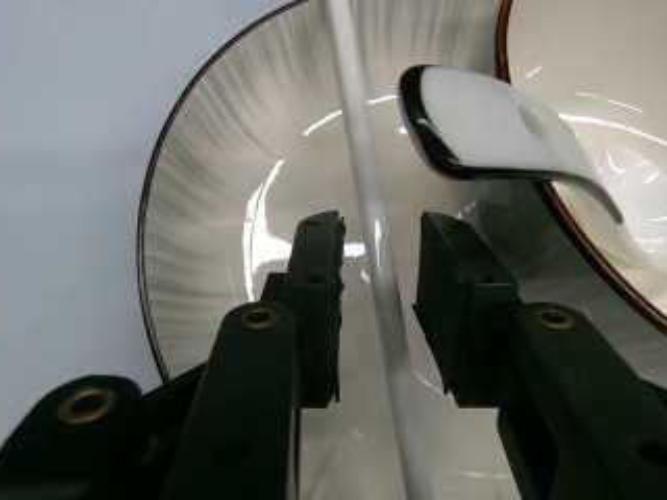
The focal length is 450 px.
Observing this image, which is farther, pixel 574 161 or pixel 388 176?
pixel 388 176

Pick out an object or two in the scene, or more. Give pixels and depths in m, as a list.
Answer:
- glossy plate [211,228]: 0.124 m

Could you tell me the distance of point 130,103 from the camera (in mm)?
152

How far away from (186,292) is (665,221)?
5.72 inches

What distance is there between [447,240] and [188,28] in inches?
5.30

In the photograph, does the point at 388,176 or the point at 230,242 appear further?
the point at 388,176

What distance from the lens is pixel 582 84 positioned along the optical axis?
0.136 meters

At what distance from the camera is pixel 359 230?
14.1 centimetres

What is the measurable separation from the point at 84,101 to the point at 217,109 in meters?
0.054

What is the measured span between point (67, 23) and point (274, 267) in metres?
0.116

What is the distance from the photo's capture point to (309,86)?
14.8 centimetres

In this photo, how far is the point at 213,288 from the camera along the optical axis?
0.120 meters

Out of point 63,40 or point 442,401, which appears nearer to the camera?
point 442,401

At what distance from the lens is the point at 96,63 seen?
155mm

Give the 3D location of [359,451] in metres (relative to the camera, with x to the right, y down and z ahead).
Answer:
(0.007, 0.053, 0.118)

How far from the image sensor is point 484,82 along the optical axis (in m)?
0.062

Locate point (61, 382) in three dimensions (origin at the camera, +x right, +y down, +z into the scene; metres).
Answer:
(-0.070, 0.034, 0.118)

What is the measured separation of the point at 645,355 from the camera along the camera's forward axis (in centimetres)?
7.4
